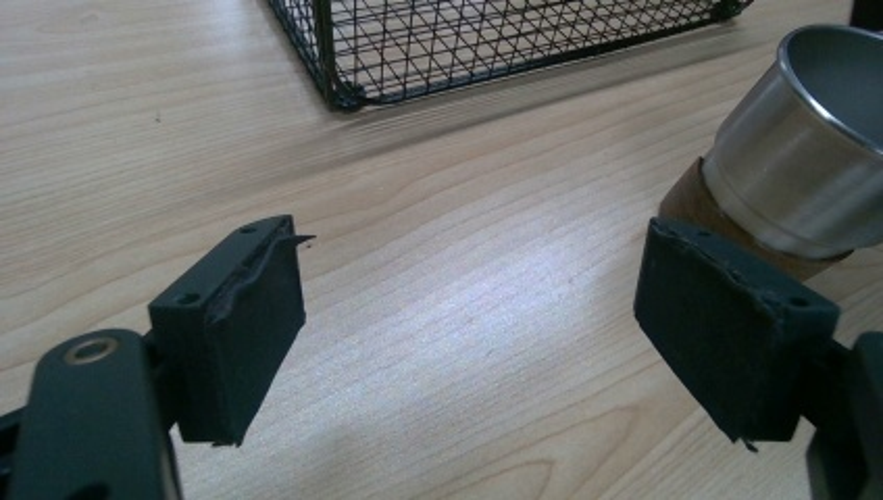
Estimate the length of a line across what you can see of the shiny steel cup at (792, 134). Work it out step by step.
Physical size ≈ 8.1 cm
Edges: (792, 32), (792, 253)
Size in the image = 253 - 32 = 221 px
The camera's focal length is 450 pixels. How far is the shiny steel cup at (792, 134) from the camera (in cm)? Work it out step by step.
Distance = focal length · physical size / size in the image = 450 · 8.1 / 221 = 16.5 cm
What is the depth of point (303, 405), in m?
0.151
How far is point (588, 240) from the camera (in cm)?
20.5
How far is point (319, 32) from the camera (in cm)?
18.4
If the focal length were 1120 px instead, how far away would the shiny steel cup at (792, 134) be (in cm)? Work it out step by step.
Distance = focal length · physical size / size in the image = 1120 · 8.1 / 221 = 41.0 cm
